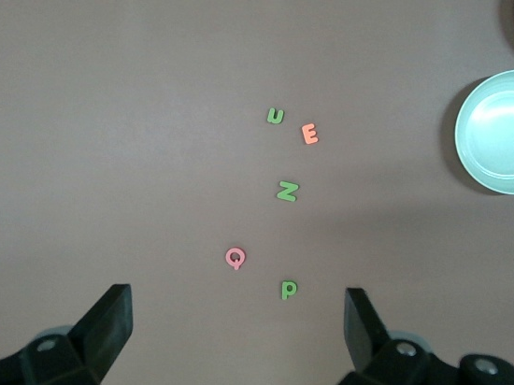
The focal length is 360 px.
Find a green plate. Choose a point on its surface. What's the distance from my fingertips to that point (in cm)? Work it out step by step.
Where the fingertips would meet: at (239, 305), depth ≈ 16.4 cm
Green plate: at (506, 122), depth ≈ 59.0 cm
Ahead = object depth - fingertip depth = 59.0 - 16.4 = 42.6 cm
Right of the fingertips ≈ 41.3 cm
Down from the fingertips ≈ -13.7 cm
Total distance = √(ahead² + right² + down²) = √(42.6² + 41.3² + (-13.7)²) = 60.9 cm
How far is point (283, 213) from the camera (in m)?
0.625
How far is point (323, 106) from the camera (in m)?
0.610
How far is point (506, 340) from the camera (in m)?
0.616
